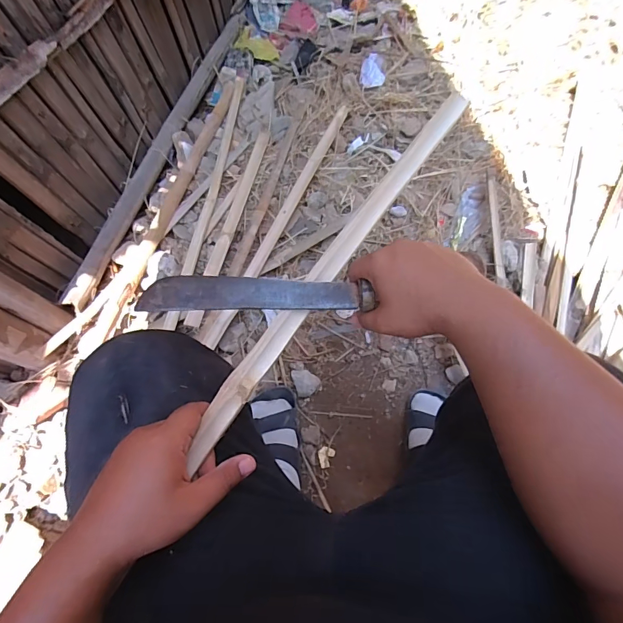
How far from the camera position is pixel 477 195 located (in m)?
0.901

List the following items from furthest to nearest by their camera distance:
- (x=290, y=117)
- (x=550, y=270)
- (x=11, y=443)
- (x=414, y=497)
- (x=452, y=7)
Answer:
(x=452, y=7) → (x=290, y=117) → (x=550, y=270) → (x=11, y=443) → (x=414, y=497)

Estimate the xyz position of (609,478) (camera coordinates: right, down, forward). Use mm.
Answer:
(173, 97, 236)

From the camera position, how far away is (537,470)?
0.263 meters

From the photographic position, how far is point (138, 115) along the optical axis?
2.977 feet

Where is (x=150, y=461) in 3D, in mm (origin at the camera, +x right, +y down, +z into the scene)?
(-126, 117, 317)

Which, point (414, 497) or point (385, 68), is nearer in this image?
point (414, 497)

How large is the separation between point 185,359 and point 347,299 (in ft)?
0.582

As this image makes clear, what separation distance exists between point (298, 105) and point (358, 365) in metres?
0.698

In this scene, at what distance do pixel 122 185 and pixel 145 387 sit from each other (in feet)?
2.256

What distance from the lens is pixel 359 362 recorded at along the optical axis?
2.677ft

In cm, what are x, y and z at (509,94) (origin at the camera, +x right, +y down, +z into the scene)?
(49.5, -54.3, 101.6)

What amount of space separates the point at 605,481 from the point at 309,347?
23.68 inches

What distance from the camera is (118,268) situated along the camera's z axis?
84.4 centimetres

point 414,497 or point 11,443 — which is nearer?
point 414,497

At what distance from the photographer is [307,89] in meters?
1.053

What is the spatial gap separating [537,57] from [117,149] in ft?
3.525

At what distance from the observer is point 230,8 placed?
3.864 ft

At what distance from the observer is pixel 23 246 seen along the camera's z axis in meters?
0.729

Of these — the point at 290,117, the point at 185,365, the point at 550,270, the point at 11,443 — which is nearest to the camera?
the point at 185,365

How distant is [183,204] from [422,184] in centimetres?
54.8

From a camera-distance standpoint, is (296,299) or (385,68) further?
(385,68)

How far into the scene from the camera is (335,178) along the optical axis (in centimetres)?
96.5
